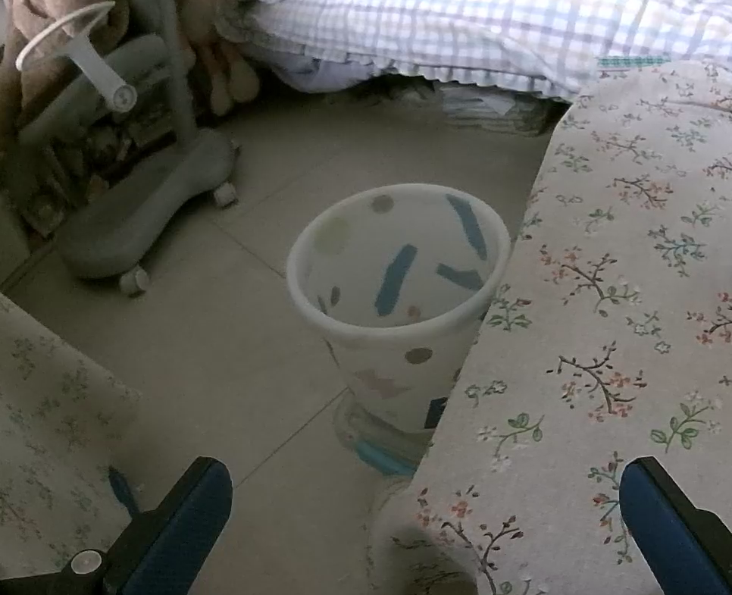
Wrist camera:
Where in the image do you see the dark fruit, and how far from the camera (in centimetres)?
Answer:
no dark fruit visible
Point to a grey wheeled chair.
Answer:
(157, 198)
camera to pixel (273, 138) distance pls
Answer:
~135.2 cm
